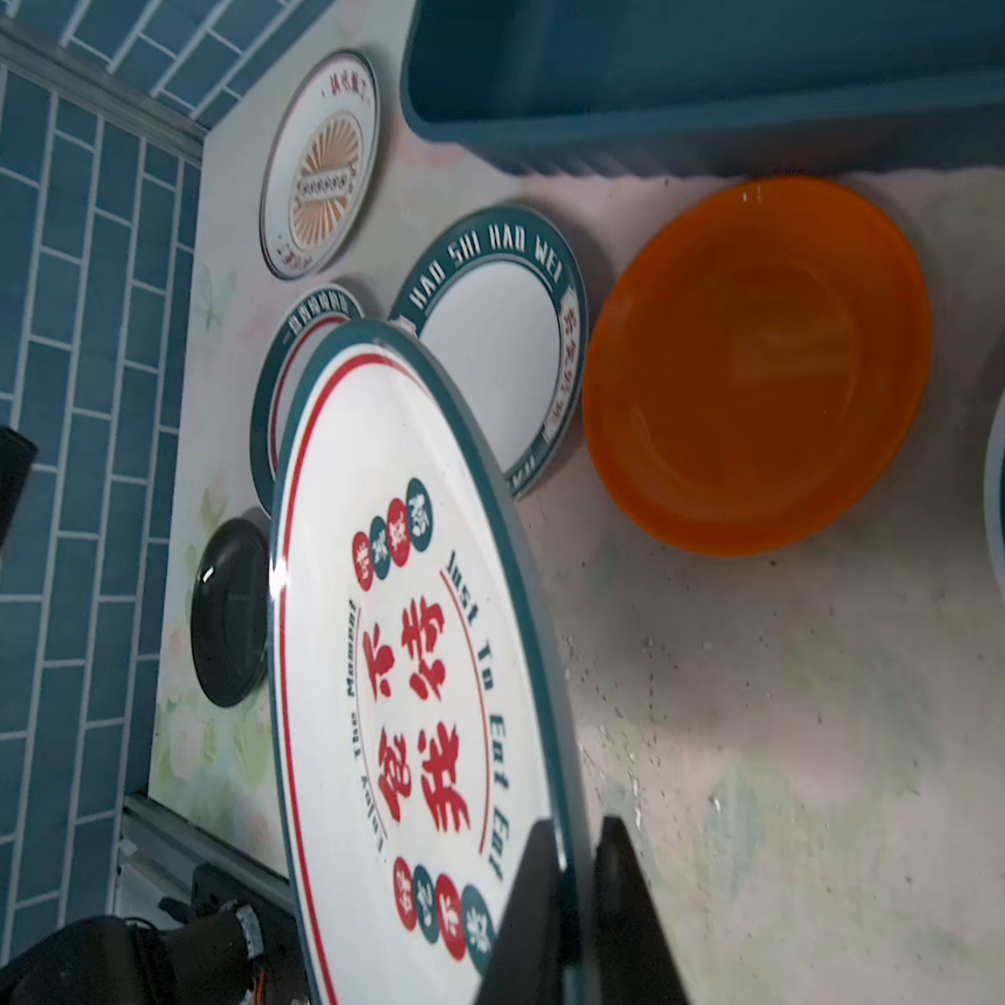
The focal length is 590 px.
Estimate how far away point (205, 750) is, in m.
0.554
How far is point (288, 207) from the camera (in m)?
0.556
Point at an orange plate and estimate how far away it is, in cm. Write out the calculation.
Location: (758, 358)
Endpoints: (637, 258), (878, 475)
Apparent size = √((878 - 637)² + (475 - 258)²) = 324 px
Actual size ≈ 14.5 cm
Distance from the camera = focal length × actual size / apparent size = 590 × 14.5 / 324 = 26.4 cm
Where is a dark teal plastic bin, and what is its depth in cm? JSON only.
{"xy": [571, 66], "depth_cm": 33.8}
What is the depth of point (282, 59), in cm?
60.1
